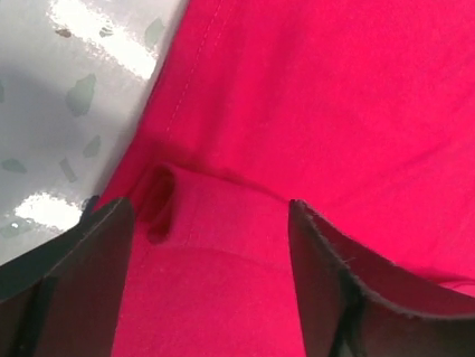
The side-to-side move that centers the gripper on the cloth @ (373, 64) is 8.5 cm to the right.
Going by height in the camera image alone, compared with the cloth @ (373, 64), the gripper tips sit lower.
